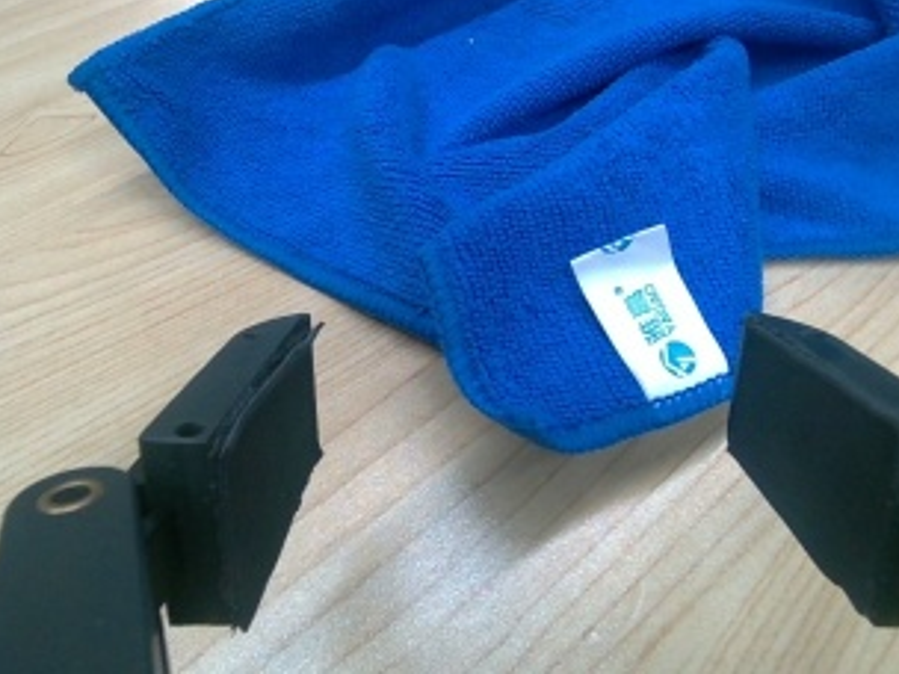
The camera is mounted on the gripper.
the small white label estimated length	1.5 in
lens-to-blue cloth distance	8.0 in
